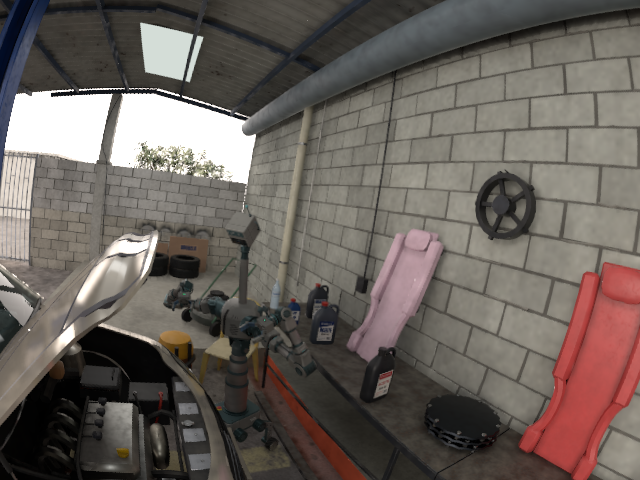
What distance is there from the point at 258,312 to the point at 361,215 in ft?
4.377

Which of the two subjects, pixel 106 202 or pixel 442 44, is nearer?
pixel 442 44

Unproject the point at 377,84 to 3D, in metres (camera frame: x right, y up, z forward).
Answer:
(0.533, 1.441, 2.697)

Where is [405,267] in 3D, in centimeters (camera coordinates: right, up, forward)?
(57.2, -18.4, 208.4)

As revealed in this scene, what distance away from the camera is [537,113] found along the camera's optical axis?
1361 millimetres

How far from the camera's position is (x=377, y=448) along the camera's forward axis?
1985mm

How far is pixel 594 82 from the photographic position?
103.7cm

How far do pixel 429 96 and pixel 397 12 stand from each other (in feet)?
2.543

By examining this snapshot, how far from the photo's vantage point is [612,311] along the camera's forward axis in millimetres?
929

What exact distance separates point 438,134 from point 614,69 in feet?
4.178

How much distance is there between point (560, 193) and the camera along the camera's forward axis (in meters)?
1.259

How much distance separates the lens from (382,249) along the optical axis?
2480 mm

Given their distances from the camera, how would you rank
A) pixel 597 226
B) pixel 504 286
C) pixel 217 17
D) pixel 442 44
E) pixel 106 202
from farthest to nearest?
pixel 106 202, pixel 217 17, pixel 442 44, pixel 504 286, pixel 597 226

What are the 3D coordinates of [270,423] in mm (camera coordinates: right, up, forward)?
(-366, -1358, 2084)

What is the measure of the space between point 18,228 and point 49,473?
35.300 feet

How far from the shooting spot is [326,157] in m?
3.443

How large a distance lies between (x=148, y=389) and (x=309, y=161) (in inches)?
121.32

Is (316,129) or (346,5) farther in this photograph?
(316,129)

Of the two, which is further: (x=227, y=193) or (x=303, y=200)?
(x=227, y=193)

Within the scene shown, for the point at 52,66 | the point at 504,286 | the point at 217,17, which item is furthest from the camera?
the point at 52,66

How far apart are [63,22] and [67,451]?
406.6 centimetres

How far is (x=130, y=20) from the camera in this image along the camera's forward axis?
2.568 m

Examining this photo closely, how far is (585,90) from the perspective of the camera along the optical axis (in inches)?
42.92
